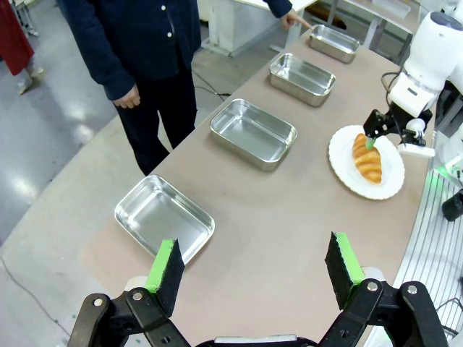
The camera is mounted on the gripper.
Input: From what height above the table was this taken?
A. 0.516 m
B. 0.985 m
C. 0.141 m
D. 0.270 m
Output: A
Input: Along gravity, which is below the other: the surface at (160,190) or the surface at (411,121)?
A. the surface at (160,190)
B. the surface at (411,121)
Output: A
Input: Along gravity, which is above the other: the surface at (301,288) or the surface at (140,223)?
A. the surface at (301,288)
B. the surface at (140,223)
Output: B
